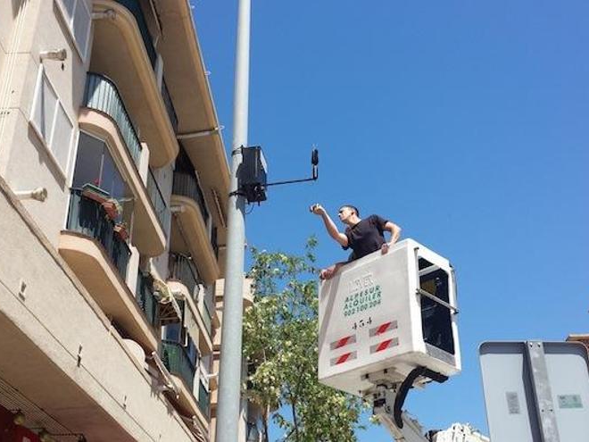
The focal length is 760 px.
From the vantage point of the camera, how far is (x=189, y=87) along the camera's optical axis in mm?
21420

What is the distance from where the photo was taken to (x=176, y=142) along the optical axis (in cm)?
1980

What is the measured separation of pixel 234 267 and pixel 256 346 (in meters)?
15.3

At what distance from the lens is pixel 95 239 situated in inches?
545

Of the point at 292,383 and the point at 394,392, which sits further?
the point at 292,383

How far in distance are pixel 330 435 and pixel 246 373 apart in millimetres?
4936

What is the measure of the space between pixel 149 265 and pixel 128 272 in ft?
7.85

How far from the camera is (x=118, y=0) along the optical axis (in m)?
15.9

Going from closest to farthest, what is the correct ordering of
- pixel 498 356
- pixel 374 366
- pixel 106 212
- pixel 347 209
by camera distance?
pixel 498 356, pixel 374 366, pixel 347 209, pixel 106 212

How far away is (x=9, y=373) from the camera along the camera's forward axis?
8599 mm

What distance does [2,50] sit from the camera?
11596 millimetres

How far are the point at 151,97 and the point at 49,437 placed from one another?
30.8ft

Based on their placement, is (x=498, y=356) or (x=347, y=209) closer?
(x=498, y=356)

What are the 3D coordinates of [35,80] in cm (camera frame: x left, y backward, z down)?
(406, -1210, -220)

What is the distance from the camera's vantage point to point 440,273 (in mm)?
6753

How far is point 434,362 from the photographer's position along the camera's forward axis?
6.18 meters

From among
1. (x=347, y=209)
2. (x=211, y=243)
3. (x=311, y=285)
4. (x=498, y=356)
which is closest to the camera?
(x=498, y=356)

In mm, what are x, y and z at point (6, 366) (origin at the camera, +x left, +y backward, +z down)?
(3133, -8425, 1585)

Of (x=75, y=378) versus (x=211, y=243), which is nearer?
(x=75, y=378)

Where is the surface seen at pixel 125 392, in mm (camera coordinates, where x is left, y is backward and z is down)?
(2417, -10991, 2452)

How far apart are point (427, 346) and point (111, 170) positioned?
35.0ft

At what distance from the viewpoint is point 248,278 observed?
2471 cm

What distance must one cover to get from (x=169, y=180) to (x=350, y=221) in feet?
49.2
